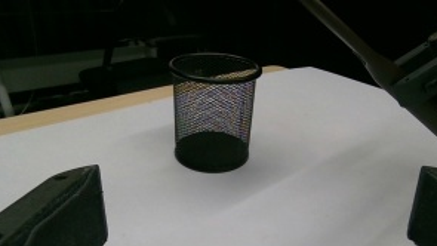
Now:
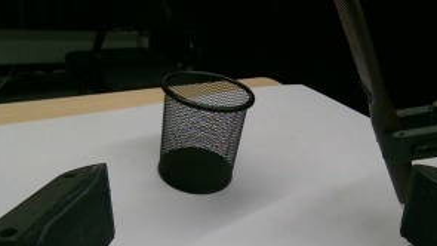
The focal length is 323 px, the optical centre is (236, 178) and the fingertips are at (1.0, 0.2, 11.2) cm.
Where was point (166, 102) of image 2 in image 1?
[175, 87]
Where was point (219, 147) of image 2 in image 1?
[233, 125]
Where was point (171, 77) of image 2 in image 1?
[176, 60]
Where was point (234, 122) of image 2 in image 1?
[245, 93]
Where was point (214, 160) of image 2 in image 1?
[228, 141]
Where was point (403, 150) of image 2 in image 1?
[416, 92]
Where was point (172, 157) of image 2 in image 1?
[187, 142]
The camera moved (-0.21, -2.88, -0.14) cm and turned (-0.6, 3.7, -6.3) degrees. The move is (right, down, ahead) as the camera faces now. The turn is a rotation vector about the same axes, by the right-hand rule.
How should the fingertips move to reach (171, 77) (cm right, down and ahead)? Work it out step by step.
Match in image 1: (176, 60)
Lens distortion: small
Corrected for the turn = (176, 60) rotated by (0.6, -3.7, 6.3) degrees = (168, 47)
Disparity in y = 47 - 77 = -30 px
Pixels from centre = 47 - 178 = -131 px
Depth = (focal length * move down - pixels from centre * move ahead) / disparity = (323 * (-2.88) - (-131) * (-0.14)) / (-30) = (-930.24 - 18.34) / (-30) = -948.58 / (-30) = 31.6 cm
Right of the camera = (x - centre x) * depth / focal length = (171 - 236) * 31.6 / 323 = -6.4 cm
Down from the camera = (y - centre y) * depth / focal length = (77 - 178) * 31.6 / 323 = -9.9 cm
From the fingertips = (right, down, depth) - fingertips = (-6.4, -9.9, 31.6) - (1.0, 0.2, 11.2) = (-7.4, -10.1, 20.4) cm
If I closed now, would that point be between the fingertips? no
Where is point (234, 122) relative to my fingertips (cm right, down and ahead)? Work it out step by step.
Match in image 1: (245, 93)
Lens distortion: small
Corrected for the turn = (245, 93) rotated by (0.6, -3.7, 6.3) degrees = (234, 90)
Disparity in y = 90 - 122 = -32 px
Pixels from centre = 90 - 178 = -88 px
Depth = (focal length * move down - pixels from centre * move ahead) / disparity = (323 * (-2.88) - (-88) * (-0.14)) / (-32) = (-930.24 - 12.32) / (-32) = -942.56 / (-32) = 29.5 cm
Right of the camera = (x - centre x) * depth / focal length = (234 - 236) * 29.5 / 323 = -0.2 cm
Down from the camera = (y - centre y) * depth / focal length = (122 - 178) * 29.5 / 323 = -5.1 cm
From the fingertips = (right, down, depth) - fingertips = (-0.2, -5.1, 29.5) - (1.0, 0.2, 11.2) = (-1.2, -5.3, 18.3) cm
If I closed now, would that point be between the fingertips? no
